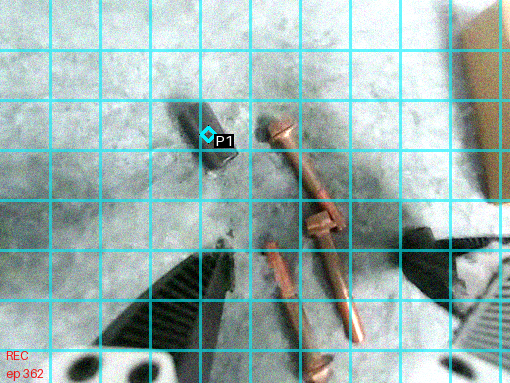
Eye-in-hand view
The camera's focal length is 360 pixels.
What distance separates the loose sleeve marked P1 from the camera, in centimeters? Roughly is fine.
18
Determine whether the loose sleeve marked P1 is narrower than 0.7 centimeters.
Nope.
